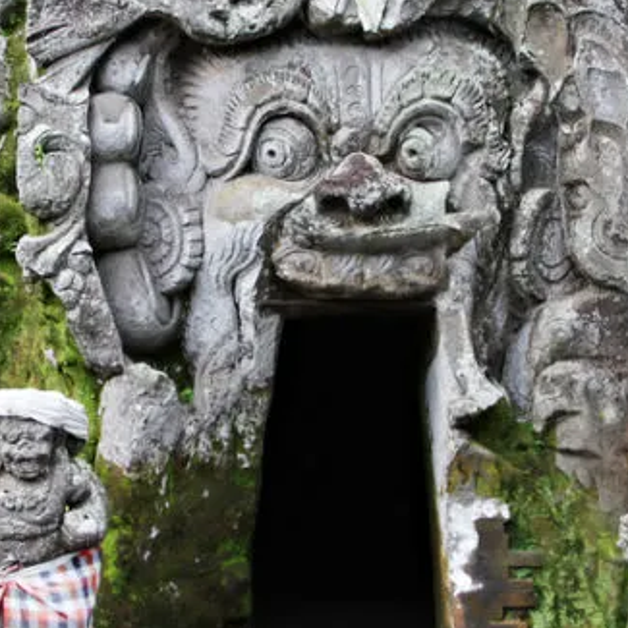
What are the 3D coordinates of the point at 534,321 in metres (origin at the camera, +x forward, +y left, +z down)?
(8.75, -1.07, 0.04)

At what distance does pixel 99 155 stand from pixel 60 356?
3.10 feet

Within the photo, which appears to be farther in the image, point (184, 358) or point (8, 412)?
point (184, 358)

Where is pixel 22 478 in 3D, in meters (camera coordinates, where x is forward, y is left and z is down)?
(6.95, 1.12, 0.63)

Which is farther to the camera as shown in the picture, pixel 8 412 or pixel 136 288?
pixel 136 288

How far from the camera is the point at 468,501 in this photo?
843 cm

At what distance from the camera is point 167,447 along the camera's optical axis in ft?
27.0

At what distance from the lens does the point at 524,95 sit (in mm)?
8843

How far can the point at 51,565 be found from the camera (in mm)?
6946

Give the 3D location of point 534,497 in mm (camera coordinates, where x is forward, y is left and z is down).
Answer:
(8546, -1041, 867)

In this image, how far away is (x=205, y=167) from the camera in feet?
28.3

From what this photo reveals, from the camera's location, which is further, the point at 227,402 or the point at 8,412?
the point at 227,402

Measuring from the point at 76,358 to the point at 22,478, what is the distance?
4.56 feet

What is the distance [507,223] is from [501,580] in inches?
67.2

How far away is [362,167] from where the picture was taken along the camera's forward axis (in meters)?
8.36

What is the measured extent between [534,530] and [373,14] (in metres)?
2.53

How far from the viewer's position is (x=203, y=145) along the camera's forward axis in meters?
8.65

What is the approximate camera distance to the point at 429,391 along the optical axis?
8.78 m

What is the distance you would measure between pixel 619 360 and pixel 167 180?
2.31m

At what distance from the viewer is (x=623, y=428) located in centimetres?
851

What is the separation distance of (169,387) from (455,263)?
1.46 metres
